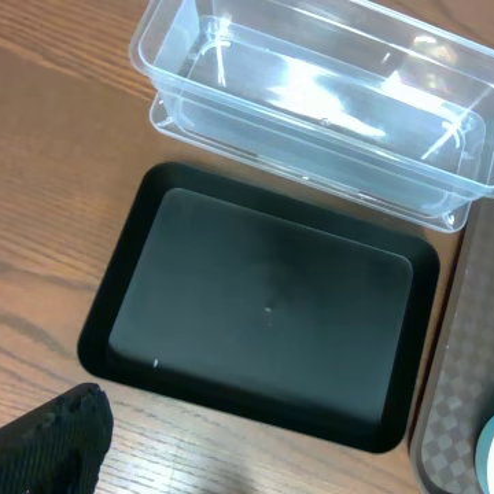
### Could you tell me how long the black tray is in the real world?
28.2 cm.

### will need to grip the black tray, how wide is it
19.7 cm.

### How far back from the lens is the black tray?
39.9 cm.

